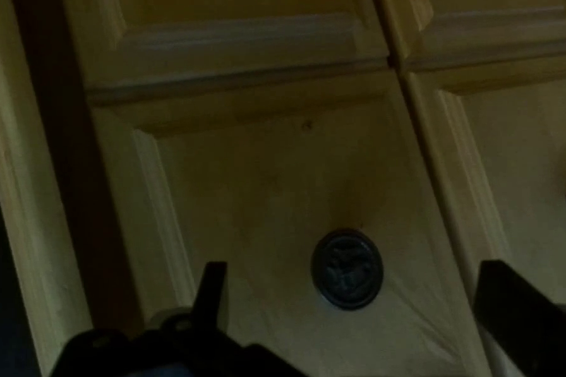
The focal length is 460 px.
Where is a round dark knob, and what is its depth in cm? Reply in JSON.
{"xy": [347, 269], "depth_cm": 17.3}
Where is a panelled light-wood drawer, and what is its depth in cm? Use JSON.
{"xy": [251, 205], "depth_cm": 18.3}
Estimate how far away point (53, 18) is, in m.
0.167
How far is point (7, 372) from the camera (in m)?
0.222
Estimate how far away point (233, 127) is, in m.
0.185
